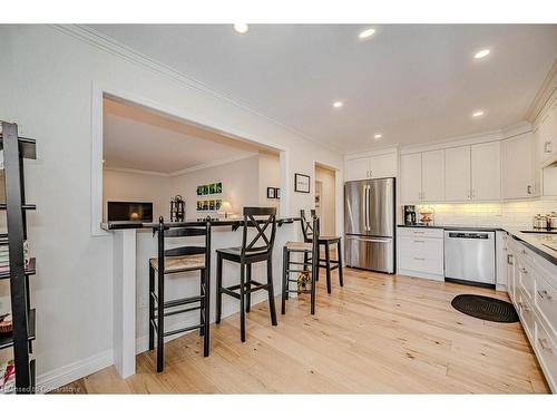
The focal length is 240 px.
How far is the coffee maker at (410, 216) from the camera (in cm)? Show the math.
Edges: (409, 204), (410, 225)
Real span ≈ 39.1 cm
Apparent span = √((410 - 409)² + (225 - 204)²) = 21 px
Distance from the camera = focal length × real span / apparent span = 240 × 39.1 / 21 = 446.9 cm
